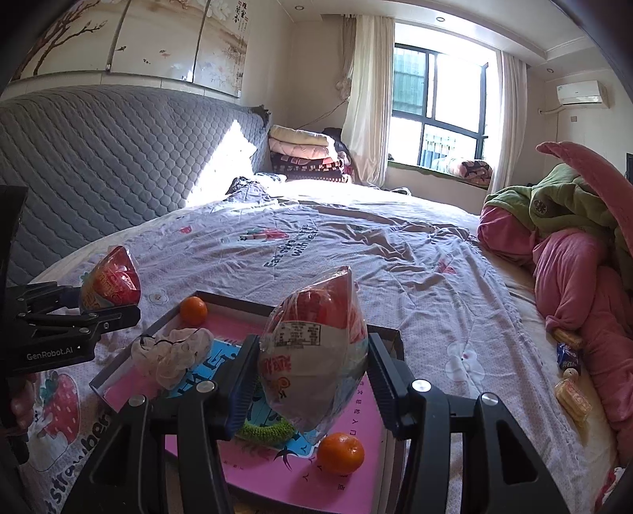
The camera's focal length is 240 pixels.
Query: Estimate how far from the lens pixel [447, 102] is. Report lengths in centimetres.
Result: 238.1
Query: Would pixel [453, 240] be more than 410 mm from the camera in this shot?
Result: yep
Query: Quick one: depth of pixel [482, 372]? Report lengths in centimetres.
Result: 25.6
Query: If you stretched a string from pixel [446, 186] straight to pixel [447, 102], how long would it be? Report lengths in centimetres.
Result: 146.7
